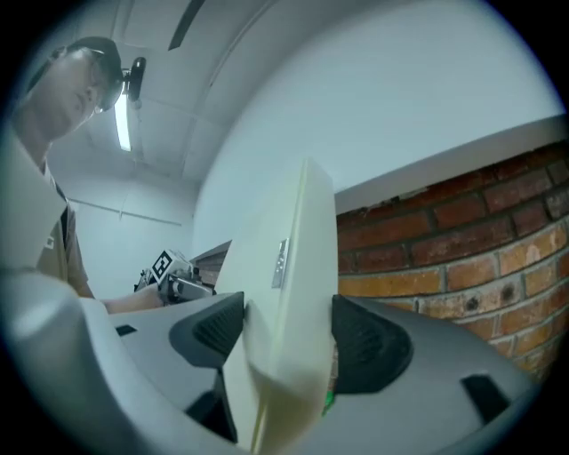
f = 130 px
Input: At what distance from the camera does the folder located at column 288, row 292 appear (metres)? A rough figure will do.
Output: 0.08 metres.
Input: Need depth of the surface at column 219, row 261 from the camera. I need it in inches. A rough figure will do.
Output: 41 inches.
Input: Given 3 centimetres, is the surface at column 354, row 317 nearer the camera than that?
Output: No.
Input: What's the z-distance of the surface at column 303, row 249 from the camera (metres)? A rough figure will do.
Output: 0.10 metres.
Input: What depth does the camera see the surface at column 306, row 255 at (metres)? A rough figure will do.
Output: 0.10 metres.
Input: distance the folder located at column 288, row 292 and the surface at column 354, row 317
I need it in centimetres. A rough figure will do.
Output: 4 centimetres.
